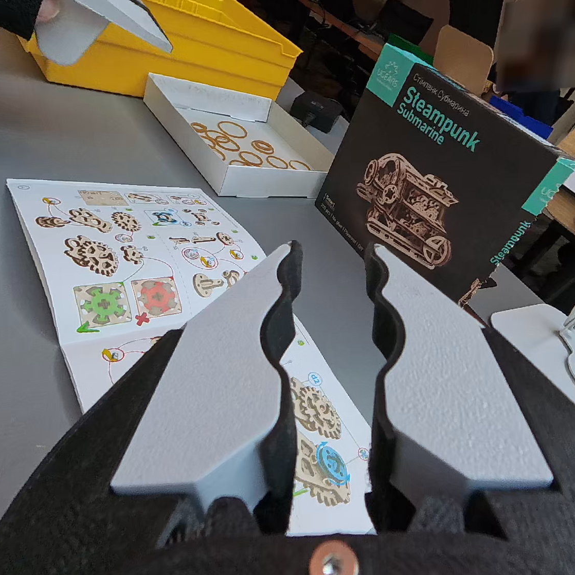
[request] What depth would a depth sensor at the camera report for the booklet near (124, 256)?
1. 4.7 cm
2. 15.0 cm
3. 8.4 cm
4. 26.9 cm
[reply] 4. 26.9 cm
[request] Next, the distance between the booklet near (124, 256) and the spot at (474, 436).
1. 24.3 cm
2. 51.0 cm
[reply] 1. 24.3 cm
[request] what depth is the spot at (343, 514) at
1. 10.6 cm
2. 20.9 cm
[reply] 2. 20.9 cm
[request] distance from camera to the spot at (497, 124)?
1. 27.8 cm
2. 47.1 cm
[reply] 1. 27.8 cm
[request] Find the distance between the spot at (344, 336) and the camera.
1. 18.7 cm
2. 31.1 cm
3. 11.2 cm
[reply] 2. 31.1 cm
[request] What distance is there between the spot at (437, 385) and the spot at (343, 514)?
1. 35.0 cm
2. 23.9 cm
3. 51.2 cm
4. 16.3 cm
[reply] 4. 16.3 cm
